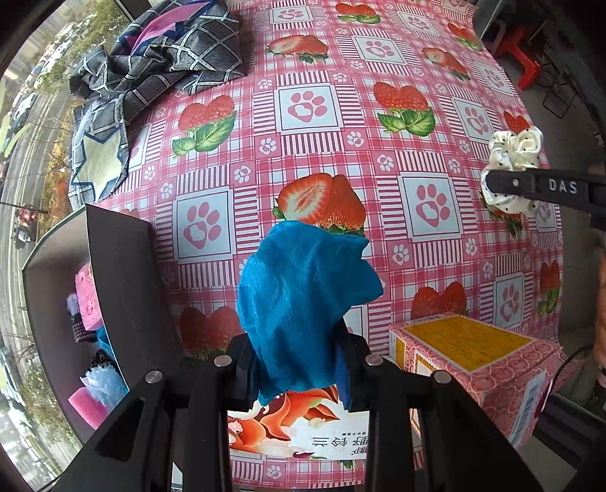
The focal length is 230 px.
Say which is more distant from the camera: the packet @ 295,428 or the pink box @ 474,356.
Farther: the packet

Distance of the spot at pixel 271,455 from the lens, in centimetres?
Looks like 14.7 cm.

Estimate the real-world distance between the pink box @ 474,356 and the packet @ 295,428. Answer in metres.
Roughly 0.137 m.

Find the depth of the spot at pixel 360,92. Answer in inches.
Close to 8.5 in.

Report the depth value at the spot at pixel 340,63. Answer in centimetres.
21.9 cm from the camera.

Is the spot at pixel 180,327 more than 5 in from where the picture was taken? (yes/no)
Yes.

